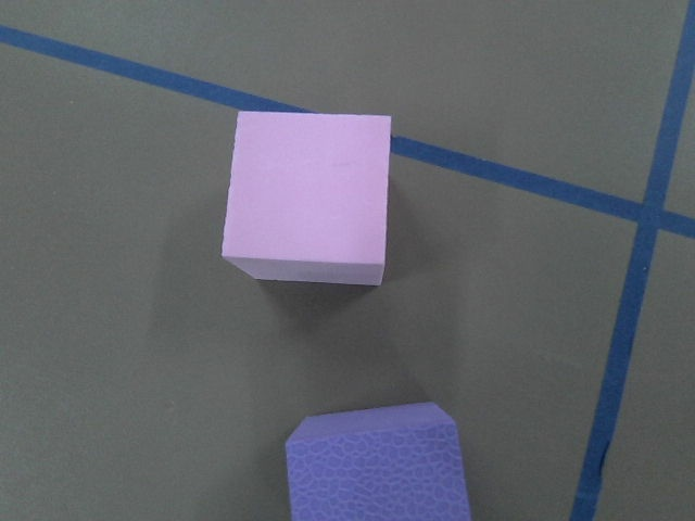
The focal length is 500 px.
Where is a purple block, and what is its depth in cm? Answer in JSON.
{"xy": [387, 464], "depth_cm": 17.6}
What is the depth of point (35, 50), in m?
0.280
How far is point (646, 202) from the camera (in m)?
0.248
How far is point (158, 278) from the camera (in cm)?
25.6
